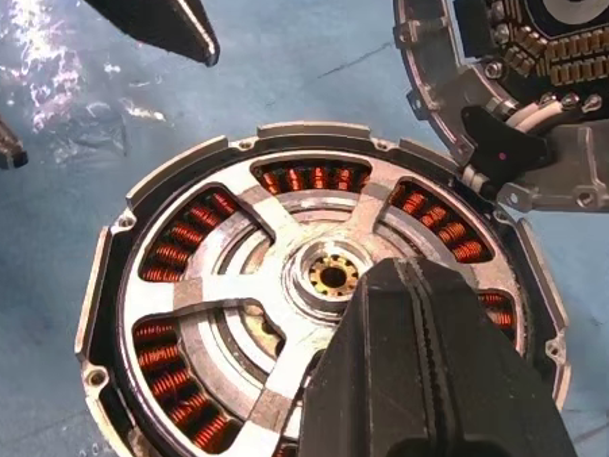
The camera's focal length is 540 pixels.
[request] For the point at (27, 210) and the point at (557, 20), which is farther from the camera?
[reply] The point at (27, 210).
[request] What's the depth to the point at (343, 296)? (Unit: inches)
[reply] 3.9 inches.
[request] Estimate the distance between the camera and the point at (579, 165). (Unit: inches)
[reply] 4.2 inches.
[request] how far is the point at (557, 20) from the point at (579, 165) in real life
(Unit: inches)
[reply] 1.2 inches.
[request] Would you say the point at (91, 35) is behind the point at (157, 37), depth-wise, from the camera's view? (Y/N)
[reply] Y.
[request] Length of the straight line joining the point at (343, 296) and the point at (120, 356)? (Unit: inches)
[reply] 1.7 inches.
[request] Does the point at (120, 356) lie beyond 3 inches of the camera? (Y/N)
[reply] Y.
